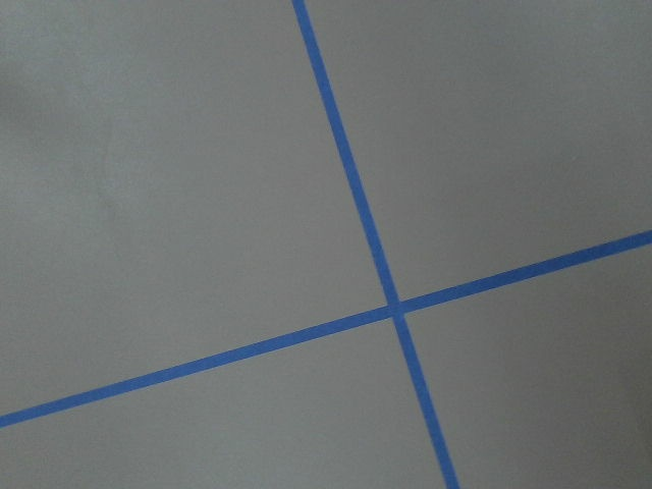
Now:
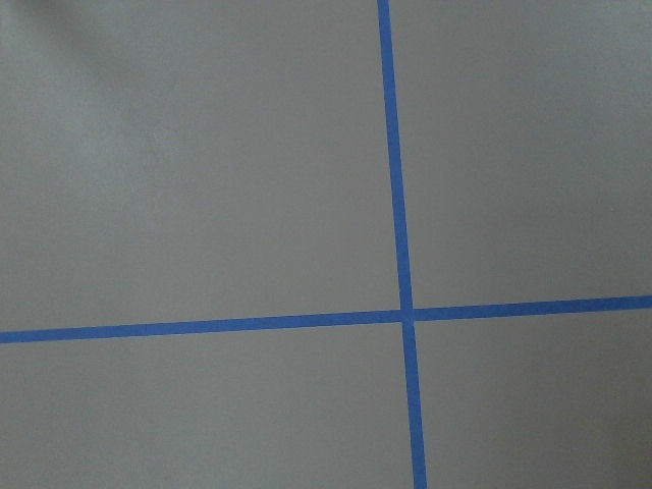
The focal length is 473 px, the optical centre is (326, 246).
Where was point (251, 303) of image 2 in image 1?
[240, 332]
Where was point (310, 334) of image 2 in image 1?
[305, 350]
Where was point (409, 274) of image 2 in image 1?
[388, 268]
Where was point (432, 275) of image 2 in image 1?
[411, 264]
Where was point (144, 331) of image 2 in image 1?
[144, 383]
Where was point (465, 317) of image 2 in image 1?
[452, 298]
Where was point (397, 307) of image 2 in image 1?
[384, 303]
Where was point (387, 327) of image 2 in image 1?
[379, 325]
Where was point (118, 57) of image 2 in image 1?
[49, 116]
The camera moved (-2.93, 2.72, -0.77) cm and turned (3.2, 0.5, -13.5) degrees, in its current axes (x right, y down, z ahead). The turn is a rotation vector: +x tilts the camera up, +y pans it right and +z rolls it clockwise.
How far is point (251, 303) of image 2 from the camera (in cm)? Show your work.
Match in image 1: (240, 332)
Lens distortion: small
Corrected for the turn = (240, 332) rotated by (-3.2, -0.5, 13.5) degrees = (214, 336)
Parallax in x = 214 − 251 = -37 px
Pixels from centre = 214 − 326 = -112 px
Depth = (focal length × move right − pixels from centre × move ahead) / parallax = (473 × (-2.93) − (-112) × (-0.77)) / (-37) = (-1385.89 − 86.24) / (-37) = -1472.13 / (-37) = 39.8 cm
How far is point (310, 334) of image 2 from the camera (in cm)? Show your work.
Match in image 1: (305, 350)
Lens distortion: small
Corrected for the turn = (305, 350) rotated by (-3.2, -0.5, 13.5) degrees = (273, 369)
Parallax in x = 273 − 310 = -37 px
Pixels from centre = 273 − 326 = -53 px
Depth = (focal length × move right − pixels from centre × move ahead) / parallax = (473 × (-2.93) − (-53) × (-0.77)) / (-37) = (-1385.89 − 40.81) / (-37) = -1426.7 / (-37) = 38.6 cm
